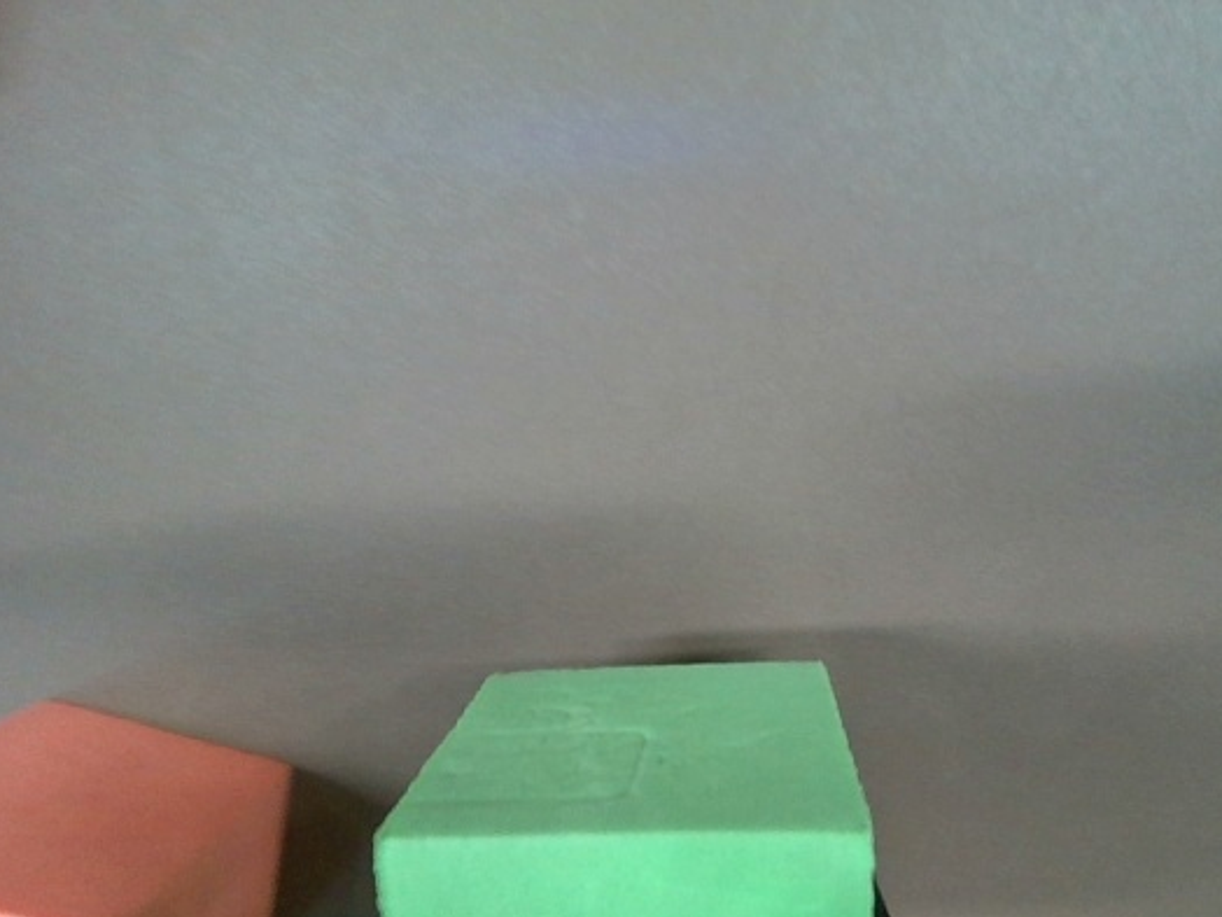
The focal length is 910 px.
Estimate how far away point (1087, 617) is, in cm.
18.8
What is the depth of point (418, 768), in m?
0.206
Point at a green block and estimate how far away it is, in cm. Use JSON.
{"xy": [628, 857], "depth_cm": 10.0}
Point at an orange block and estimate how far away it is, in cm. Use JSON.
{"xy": [124, 838], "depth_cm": 16.7}
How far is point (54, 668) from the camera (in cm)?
20.5
